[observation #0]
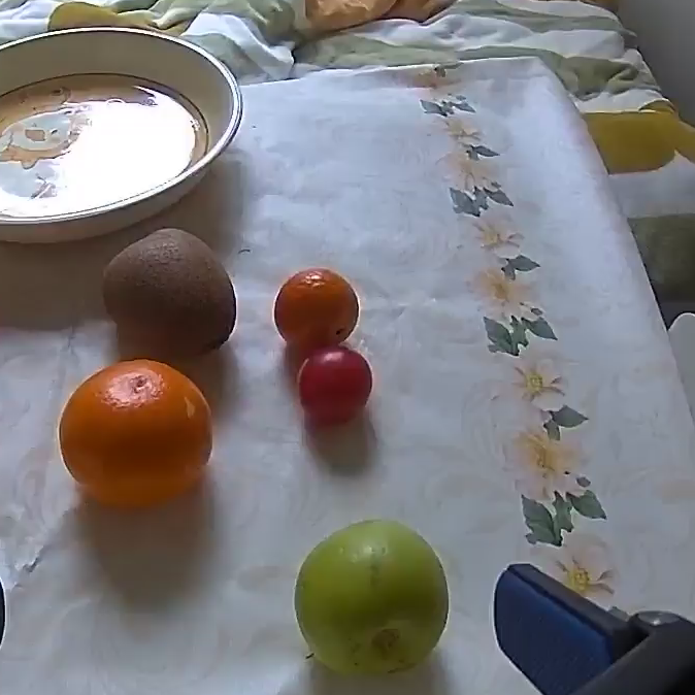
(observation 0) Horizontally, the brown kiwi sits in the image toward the left.
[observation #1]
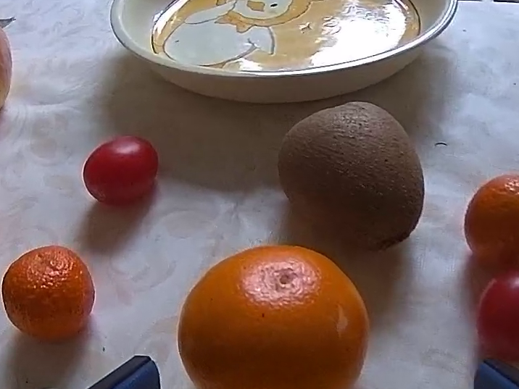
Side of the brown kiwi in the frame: right.
